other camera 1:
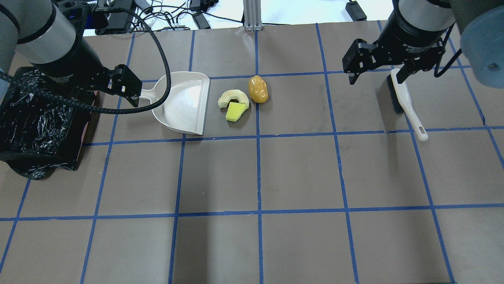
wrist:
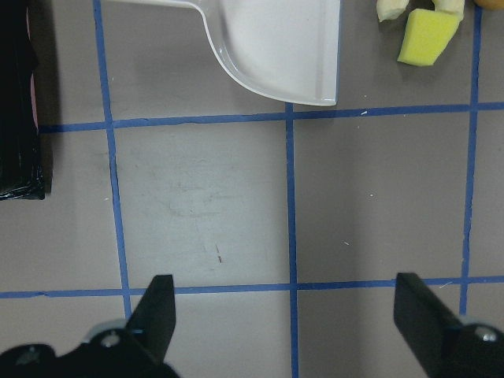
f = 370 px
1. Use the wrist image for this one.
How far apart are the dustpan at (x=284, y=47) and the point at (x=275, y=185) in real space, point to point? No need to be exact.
18 cm.
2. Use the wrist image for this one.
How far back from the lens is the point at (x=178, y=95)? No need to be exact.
48 cm.
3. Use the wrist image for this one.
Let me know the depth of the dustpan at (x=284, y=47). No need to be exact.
47 cm.
